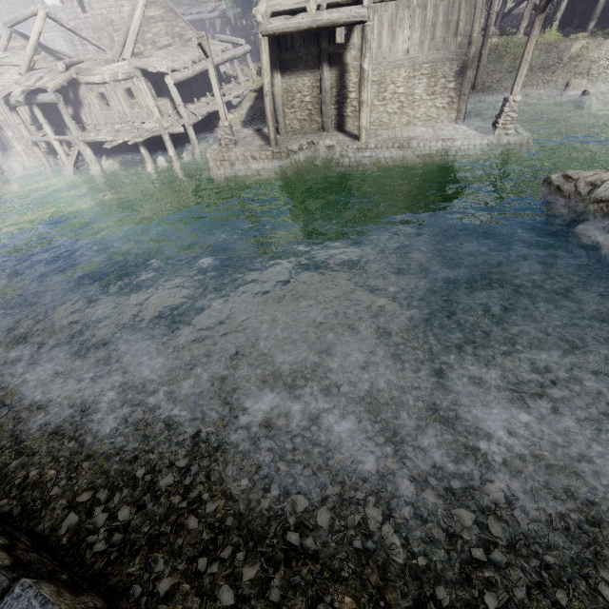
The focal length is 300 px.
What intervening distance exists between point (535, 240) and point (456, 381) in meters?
6.86

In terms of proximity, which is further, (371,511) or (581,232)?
(581,232)

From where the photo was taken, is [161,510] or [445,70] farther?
[445,70]

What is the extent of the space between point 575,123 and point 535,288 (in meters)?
13.4

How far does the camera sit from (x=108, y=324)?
9578mm

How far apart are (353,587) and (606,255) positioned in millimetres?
10733

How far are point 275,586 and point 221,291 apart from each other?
25.6 ft

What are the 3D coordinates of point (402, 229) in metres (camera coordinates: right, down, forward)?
(3.76, -2.85, 11.63)

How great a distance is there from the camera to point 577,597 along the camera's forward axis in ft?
11.8

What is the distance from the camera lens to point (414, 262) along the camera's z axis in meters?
10.1

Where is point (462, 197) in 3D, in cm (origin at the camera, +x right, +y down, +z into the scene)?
(660, -446, 1268)

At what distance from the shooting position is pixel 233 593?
395cm

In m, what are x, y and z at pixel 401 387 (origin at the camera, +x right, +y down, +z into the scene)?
(2.06, 1.77, 6.49)

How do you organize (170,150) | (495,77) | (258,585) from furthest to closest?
1. (495,77)
2. (170,150)
3. (258,585)

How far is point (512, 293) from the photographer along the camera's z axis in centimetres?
844

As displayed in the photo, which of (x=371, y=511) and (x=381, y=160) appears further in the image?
(x=381, y=160)

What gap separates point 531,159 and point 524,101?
6.77 metres

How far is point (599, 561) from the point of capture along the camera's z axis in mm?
3904

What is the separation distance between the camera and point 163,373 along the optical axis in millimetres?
7555

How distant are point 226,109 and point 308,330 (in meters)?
21.8

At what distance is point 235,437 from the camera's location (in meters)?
5.89

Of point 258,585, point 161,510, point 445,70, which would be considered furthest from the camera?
point 445,70

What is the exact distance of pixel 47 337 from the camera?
927cm
